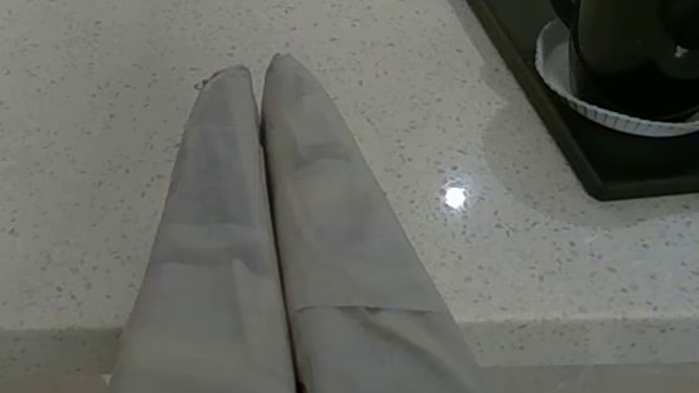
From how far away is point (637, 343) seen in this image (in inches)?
15.49

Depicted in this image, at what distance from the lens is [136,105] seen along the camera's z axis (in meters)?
0.428

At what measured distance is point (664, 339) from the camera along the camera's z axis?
39.5 cm

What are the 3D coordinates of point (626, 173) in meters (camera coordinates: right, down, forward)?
(0.133, -0.013, 0.438)

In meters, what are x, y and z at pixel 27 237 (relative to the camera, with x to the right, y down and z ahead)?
(-0.147, 0.019, 0.354)

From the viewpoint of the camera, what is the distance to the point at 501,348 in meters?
0.380

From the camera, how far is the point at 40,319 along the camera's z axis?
12.83 inches

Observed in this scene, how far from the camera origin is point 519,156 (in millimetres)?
444

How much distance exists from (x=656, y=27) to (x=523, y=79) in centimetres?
8.6

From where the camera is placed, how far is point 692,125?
1.489 feet

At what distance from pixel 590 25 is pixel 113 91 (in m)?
0.247

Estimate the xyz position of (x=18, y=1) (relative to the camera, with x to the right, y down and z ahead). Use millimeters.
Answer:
(-207, -122, 477)

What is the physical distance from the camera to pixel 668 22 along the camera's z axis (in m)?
0.403

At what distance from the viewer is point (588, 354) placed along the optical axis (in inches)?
15.40

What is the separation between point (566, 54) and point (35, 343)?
0.324 metres

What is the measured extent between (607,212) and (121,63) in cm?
26.5
